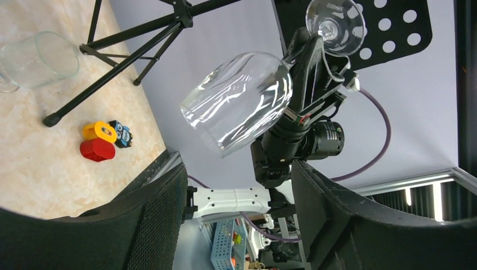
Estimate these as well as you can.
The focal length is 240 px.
Input: Looking at this frame, should the TCP go left to align with the black music stand at x=176, y=22?
Output: yes
Input: How far must the jaws travel forward to reach the level of the black music stand at x=176, y=22? Use a full sentence.
Output: The fingertips would draw level with the black music stand at x=176, y=22 after a forward move of 39.4 cm.
